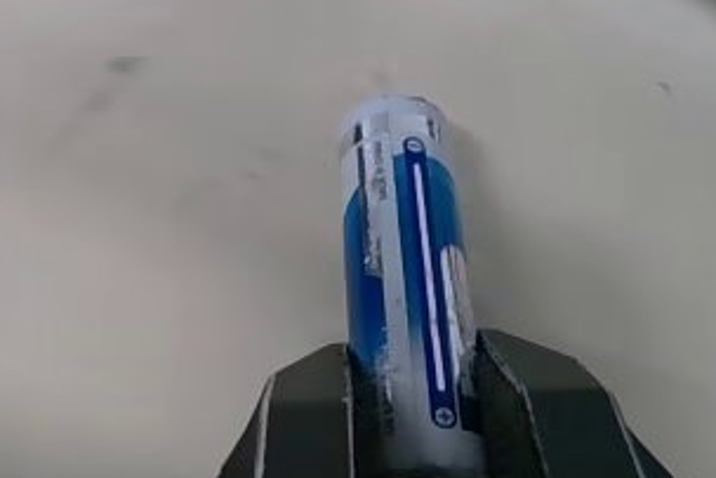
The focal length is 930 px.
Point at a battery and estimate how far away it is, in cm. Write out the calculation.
Location: (403, 236)
Edge pixels: (349, 308), (467, 300)
Span in pixels = √((467 - 349)² + (308 - 300)²) = 118 px
Actual span ≈ 1.3 cm
Distance from the camera = focal length · actual span / span in pixels = 930 · 1.3 / 118 = 10.2 cm
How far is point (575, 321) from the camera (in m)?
0.11
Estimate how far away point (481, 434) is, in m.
0.09
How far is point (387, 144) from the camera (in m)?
0.12
